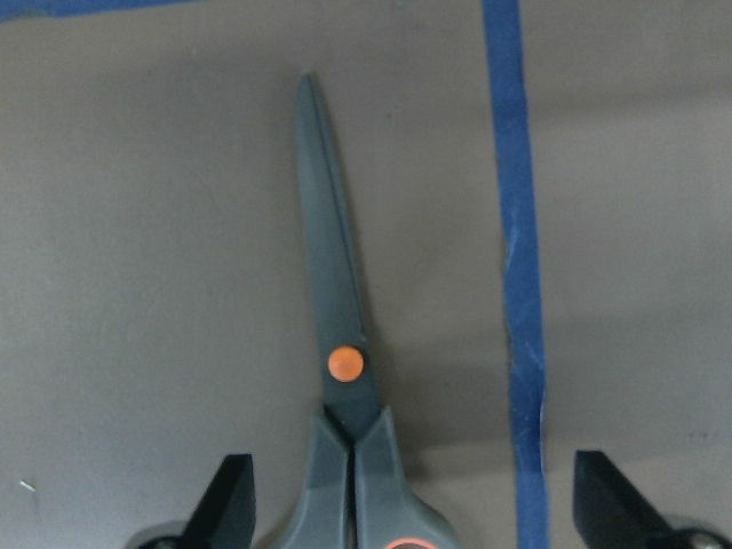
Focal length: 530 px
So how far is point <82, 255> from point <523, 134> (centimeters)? 13.2
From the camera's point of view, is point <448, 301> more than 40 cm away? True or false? False.
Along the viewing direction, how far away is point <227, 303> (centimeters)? 15.7
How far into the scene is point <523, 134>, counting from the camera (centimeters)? 15.0
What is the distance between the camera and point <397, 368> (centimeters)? 16.0
